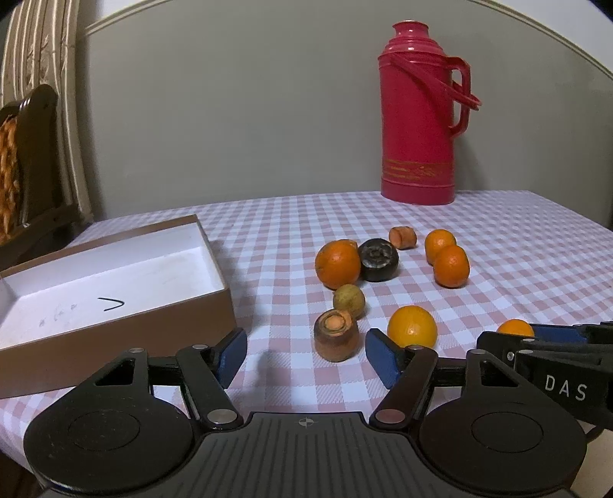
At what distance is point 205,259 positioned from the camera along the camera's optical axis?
300mm

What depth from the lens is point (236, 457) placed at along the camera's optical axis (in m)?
0.047

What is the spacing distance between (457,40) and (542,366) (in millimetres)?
717

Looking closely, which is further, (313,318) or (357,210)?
(357,210)

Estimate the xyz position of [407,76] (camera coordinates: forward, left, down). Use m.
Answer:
(0.381, -0.166, -0.311)

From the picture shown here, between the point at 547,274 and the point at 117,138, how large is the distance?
2.695ft

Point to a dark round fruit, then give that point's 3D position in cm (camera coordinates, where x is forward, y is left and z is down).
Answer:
(378, 259), at (25.1, -6.4, -0.4)

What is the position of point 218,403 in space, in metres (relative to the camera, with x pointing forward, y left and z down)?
(0.066, 0.023, 0.036)

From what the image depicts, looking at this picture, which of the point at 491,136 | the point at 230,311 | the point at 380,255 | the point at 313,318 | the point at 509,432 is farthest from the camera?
the point at 491,136

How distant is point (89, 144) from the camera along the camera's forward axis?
0.511 m

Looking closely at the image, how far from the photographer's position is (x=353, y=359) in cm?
17.2

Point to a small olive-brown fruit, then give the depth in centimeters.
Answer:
(349,301), 19.8 centimeters

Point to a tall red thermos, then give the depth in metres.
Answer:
(420, 115), 0.407 metres

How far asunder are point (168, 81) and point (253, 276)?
1.691 ft

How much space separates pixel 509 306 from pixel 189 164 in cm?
61.2

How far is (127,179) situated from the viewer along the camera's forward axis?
560 mm

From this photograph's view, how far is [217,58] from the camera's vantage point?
46.4 cm

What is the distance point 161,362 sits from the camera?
88 millimetres

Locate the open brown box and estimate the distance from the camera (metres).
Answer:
(153, 333), 0.159 metres

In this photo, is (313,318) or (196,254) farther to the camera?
(196,254)

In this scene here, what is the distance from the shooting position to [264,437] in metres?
0.054
